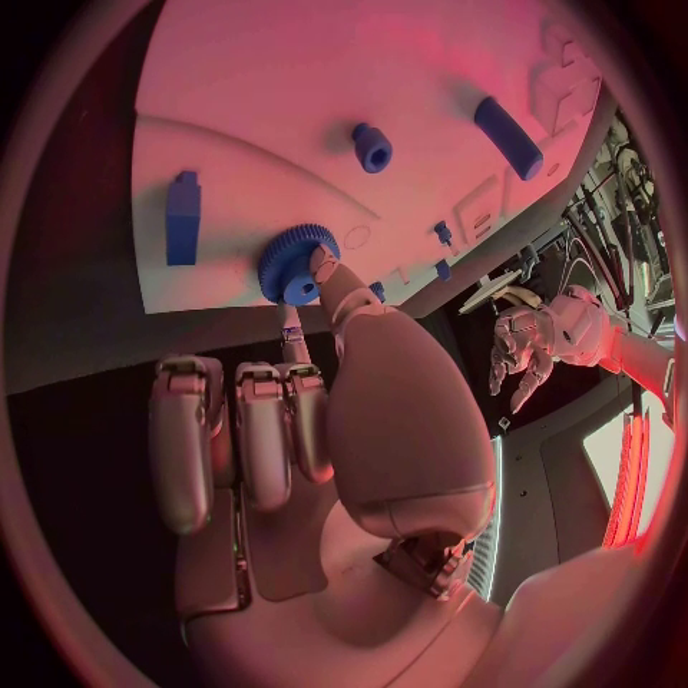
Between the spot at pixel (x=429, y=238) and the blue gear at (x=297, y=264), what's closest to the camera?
blue gear at (x=297, y=264)

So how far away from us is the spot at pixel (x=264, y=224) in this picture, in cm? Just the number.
9.6

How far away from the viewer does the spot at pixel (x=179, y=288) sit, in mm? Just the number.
100

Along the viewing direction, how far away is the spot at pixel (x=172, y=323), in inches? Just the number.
4.8

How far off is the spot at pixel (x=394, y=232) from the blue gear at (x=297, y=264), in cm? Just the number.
9.2

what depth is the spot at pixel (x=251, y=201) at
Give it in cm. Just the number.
8.0

